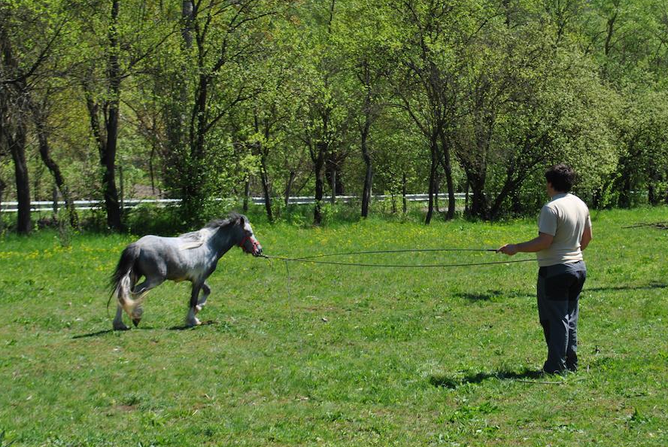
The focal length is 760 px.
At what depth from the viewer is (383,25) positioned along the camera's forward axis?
109 ft

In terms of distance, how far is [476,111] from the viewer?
34.3 metres

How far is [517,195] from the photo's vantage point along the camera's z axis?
122 ft

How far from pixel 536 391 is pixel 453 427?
5.17ft

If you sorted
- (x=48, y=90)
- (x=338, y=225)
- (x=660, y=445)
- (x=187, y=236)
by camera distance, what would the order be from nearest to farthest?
1. (x=660, y=445)
2. (x=187, y=236)
3. (x=48, y=90)
4. (x=338, y=225)

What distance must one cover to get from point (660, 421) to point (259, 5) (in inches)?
935

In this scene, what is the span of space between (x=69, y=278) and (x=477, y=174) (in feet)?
75.5

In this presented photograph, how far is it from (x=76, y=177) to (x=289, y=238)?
1449 centimetres

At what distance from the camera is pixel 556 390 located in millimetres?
8797

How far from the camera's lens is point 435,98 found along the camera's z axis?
34.0m

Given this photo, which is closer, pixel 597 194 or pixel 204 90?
pixel 204 90

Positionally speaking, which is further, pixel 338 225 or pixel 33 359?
pixel 338 225

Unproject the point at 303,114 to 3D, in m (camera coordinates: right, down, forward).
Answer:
(-1.30, -4.67, 32.54)

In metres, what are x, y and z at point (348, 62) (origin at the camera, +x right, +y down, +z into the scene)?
(0.67, -7.33, 34.81)

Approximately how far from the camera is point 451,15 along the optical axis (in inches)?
1307

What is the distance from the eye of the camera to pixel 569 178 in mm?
9309

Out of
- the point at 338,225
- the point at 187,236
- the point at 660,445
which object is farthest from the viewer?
the point at 338,225

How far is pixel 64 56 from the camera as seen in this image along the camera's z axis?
79.9 ft

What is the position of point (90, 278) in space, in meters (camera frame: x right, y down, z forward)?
(-5.71, 1.30, 17.85)

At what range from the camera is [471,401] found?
28.3 feet

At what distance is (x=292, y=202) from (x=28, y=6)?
19383 millimetres

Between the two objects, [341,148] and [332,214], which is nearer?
[332,214]

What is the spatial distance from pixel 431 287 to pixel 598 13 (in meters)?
44.6
